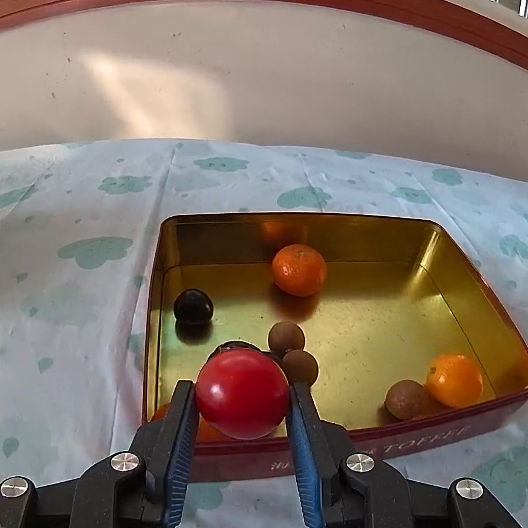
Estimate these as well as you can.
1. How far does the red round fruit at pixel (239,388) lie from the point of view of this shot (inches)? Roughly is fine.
I'd say 4in.
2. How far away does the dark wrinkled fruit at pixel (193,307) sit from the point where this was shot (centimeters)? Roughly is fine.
24cm from the camera.
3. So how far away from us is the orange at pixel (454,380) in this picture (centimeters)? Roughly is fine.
Depth: 20cm.
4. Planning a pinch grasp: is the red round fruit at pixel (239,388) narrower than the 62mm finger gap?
yes
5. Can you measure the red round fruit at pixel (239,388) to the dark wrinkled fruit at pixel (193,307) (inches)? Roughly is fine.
About 6in apart.
